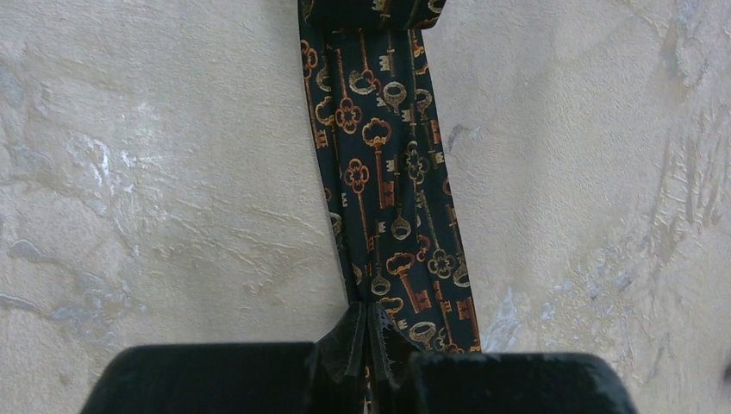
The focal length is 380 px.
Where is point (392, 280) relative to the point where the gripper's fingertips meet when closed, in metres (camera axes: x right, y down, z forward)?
(0.010, -0.009, 0.001)

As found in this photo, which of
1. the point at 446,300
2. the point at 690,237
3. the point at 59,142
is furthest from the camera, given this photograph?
the point at 690,237

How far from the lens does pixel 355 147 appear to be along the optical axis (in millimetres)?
132

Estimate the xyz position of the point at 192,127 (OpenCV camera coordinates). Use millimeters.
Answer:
(-62, -29, 129)

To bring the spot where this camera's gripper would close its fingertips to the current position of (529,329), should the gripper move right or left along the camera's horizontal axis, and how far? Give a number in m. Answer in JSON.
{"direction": "right", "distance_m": 0.075}

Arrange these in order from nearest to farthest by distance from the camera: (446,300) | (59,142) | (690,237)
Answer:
(59,142)
(446,300)
(690,237)

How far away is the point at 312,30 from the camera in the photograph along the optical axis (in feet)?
0.408

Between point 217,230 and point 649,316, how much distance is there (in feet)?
0.676

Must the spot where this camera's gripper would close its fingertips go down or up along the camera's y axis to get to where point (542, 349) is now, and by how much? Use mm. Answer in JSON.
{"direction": "down", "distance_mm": 29}

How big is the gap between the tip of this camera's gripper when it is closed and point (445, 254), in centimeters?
3.7

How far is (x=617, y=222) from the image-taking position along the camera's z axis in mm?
170

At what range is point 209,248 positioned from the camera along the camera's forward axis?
0.138 metres

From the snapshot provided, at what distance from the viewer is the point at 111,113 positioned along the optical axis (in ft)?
0.404

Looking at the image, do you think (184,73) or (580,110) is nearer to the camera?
(184,73)

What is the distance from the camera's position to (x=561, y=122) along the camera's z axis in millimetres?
155

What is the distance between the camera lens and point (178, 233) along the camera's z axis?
13.5 centimetres

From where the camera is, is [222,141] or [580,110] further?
[580,110]

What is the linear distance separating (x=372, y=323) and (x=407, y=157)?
0.061 metres

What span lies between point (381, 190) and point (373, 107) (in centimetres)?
3.0

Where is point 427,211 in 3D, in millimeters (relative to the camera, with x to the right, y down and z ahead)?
(22, 0, 145)

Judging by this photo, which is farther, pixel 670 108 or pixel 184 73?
pixel 670 108

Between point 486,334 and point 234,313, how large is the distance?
10.9cm

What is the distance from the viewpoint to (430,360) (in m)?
0.033

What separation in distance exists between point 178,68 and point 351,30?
5.9cm

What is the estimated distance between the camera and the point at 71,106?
0.396 ft

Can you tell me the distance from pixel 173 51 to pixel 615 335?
22.7cm

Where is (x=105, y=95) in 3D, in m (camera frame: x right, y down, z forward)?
(-0.088, -0.038, 0.122)
